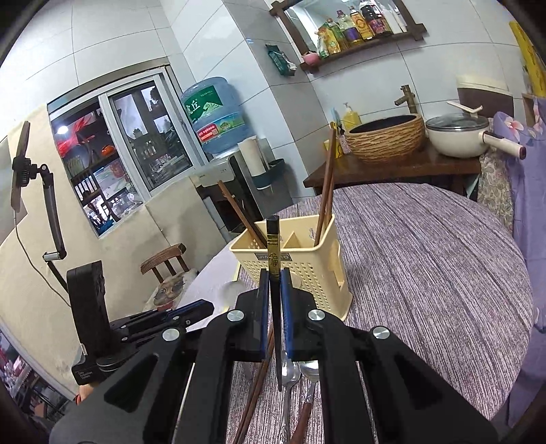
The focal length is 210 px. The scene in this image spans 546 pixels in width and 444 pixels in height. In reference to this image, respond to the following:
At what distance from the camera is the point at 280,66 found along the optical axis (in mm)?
833

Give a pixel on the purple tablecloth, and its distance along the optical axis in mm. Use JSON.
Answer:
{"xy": [427, 273], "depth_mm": 268}

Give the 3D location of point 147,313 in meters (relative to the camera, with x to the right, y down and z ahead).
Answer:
(-0.155, 0.113, 0.206)

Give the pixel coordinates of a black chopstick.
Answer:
(273, 239)

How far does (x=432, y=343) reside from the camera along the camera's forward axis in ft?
0.567

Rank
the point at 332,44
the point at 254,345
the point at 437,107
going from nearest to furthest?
the point at 254,345, the point at 437,107, the point at 332,44

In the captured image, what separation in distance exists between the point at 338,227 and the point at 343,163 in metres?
0.565

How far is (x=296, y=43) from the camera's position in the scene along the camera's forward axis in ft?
2.997

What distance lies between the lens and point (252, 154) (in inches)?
34.09

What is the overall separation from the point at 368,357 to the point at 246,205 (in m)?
0.958

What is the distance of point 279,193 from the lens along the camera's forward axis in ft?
3.613

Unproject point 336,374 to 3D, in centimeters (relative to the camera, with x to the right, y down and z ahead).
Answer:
(1.9, 4.7, 4.9)

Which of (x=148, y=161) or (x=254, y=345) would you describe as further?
(x=148, y=161)

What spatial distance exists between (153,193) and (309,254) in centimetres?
101.9

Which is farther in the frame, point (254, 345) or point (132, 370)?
point (254, 345)

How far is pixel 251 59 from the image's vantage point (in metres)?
0.779

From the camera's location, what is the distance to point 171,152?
3.532 ft

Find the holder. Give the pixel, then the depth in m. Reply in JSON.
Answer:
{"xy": [317, 273], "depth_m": 0.234}

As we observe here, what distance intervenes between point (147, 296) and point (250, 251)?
930mm

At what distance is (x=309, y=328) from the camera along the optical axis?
75mm
